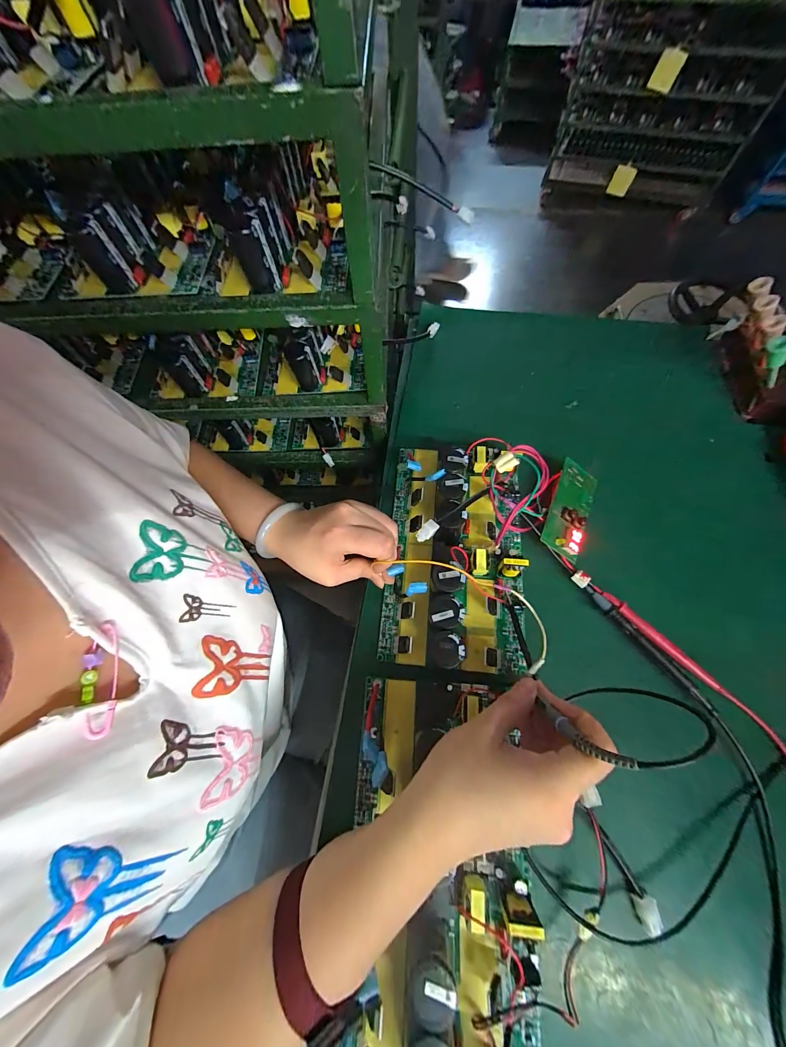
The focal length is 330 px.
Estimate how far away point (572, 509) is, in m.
0.346
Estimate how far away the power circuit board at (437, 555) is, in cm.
33.8
